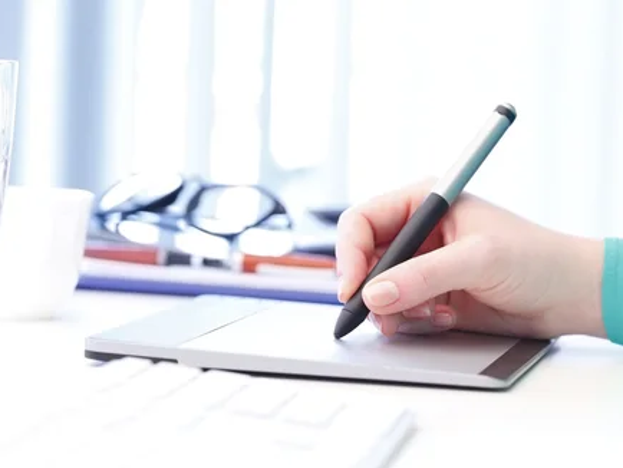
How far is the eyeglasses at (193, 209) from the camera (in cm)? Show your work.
Edge pixels: (98, 200), (292, 227)
Physical span ≈ 18.4 cm
Span in pixels = √((292 - 98)² + (227 - 200)²) = 196 px
Focal length ≈ 1150 px
Distance from the camera = focal length · physical span / span in pixels = 1150 · 18.4 / 196 = 108.0 cm
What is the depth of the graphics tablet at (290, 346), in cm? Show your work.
Edge pixels: (119, 325), (537, 361)
Physical span ≈ 23.7 cm
Span in pixels = √((537 - 119)² + (361 - 325)²) = 420 px
Distance from the camera = focal length · physical span / span in pixels = 1150 · 23.7 / 420 = 64.9 cm
